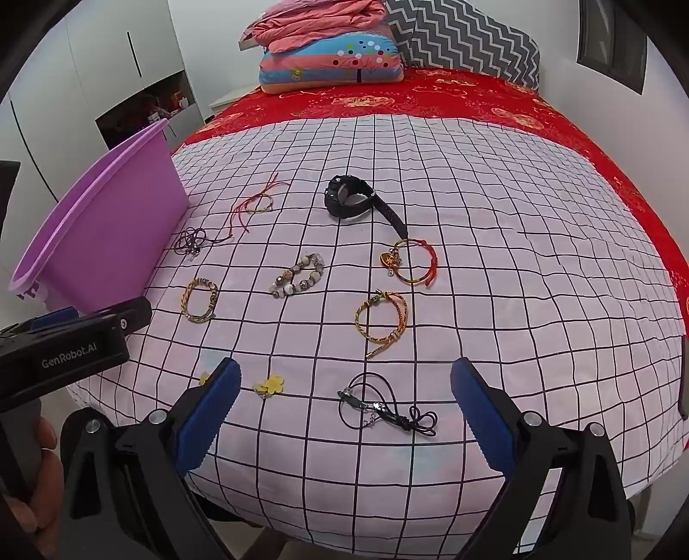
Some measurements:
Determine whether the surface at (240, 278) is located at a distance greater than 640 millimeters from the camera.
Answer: no
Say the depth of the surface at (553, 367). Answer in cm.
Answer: 21
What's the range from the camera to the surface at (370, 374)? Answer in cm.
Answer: 24
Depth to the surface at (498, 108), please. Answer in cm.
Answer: 71
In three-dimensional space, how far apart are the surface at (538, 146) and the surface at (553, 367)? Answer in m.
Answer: 0.65
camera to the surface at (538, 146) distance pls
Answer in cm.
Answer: 51
